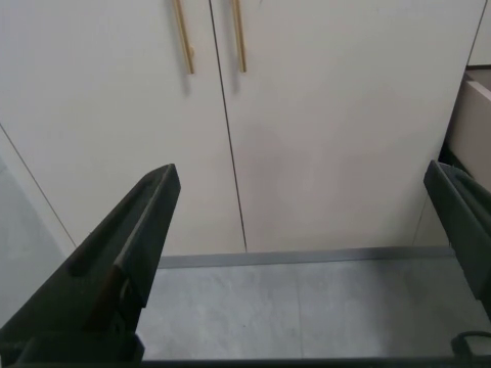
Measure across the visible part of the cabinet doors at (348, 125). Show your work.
Real span ≈ 40.6 cm
Endpoints: (229, 125), (446, 125)
Apparent span = 446 − 229 = 217 px
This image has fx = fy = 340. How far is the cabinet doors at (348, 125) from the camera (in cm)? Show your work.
Depth = focal length × real span ÷ apparent span = 340 × 40.6 ÷ 217 = 63.6 cm
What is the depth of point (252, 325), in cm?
80.1
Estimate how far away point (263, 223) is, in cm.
76.9
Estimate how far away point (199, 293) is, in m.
0.87
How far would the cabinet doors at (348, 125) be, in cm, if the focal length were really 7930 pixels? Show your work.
Depth = focal length × real span ÷ apparent span = 7930 × 40.6 ÷ 217 = 1483.7 cm
